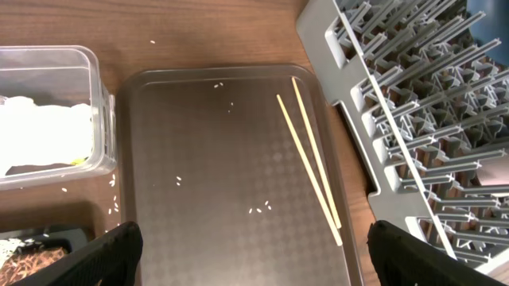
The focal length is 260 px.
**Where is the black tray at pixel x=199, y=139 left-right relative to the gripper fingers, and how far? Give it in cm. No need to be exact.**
8 centimetres to the left

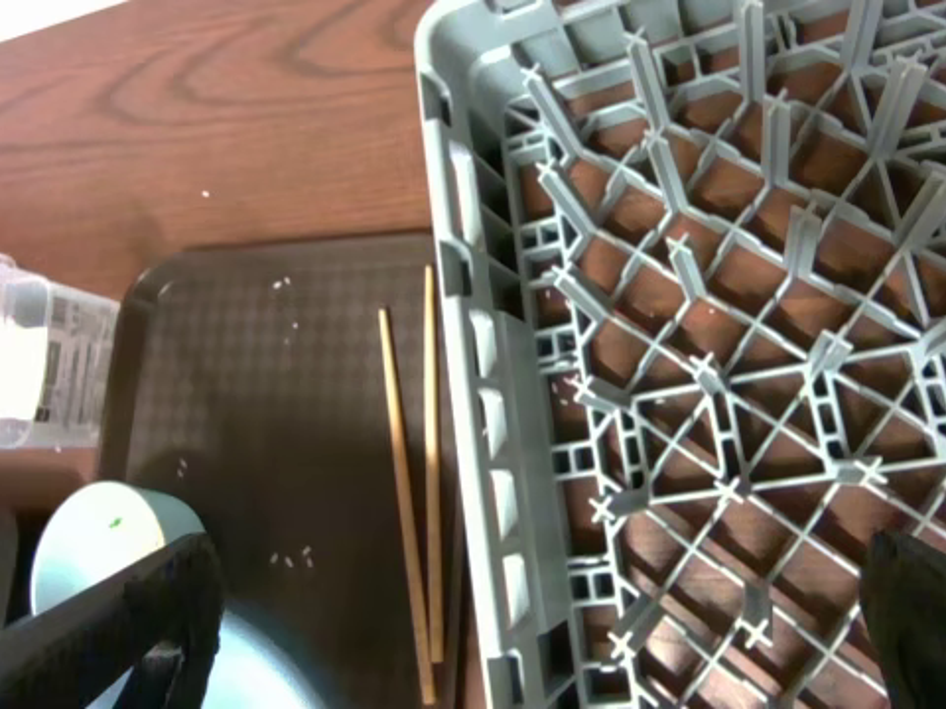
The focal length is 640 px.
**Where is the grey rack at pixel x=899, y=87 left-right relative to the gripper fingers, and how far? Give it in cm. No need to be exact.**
15 centimetres to the right

